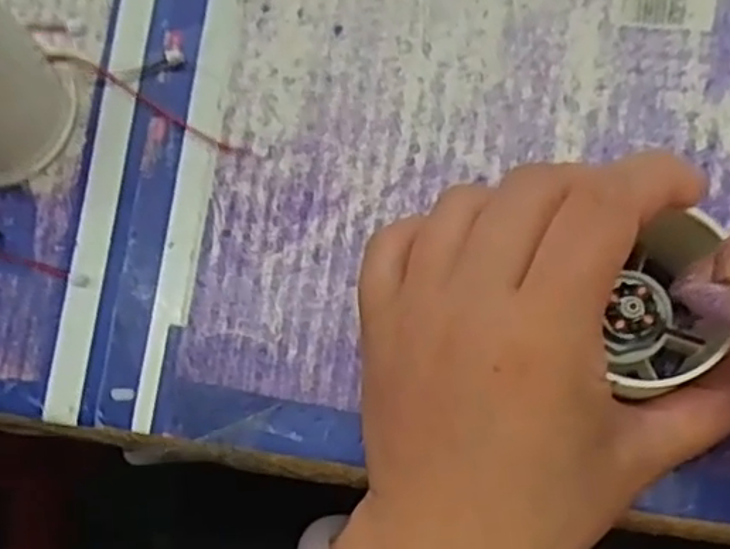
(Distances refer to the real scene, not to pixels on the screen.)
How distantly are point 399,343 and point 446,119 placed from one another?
92 mm

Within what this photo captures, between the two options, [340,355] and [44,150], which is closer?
[340,355]

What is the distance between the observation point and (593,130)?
0.929 feet

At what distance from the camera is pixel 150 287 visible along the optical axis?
0.283m

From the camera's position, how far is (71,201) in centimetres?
29.7

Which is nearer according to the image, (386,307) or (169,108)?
(386,307)

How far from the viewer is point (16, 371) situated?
0.922 ft

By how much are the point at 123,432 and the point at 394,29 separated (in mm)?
164

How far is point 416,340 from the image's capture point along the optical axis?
225mm

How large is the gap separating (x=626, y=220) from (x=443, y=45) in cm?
11.4

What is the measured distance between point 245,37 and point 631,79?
0.132 m

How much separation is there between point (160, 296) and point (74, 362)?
0.037m

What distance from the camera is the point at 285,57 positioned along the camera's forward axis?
0.987 feet

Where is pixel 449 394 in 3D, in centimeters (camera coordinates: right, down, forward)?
(2.2, 3.2, 21.2)

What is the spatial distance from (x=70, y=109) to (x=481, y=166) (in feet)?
0.475

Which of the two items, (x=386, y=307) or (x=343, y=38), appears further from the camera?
(x=343, y=38)

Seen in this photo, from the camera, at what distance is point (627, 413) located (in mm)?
222

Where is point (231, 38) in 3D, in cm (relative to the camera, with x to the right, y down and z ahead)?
(-4.6, -7.9, 30.4)

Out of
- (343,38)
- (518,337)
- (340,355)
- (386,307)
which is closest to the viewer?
(518,337)

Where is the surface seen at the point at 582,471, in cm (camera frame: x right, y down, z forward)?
(5.6, 5.1, 20.6)

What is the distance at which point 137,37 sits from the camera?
1.002ft

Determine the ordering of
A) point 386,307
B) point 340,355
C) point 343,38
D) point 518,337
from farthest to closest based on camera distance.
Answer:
1. point 343,38
2. point 340,355
3. point 386,307
4. point 518,337

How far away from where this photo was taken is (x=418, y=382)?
22.1 cm
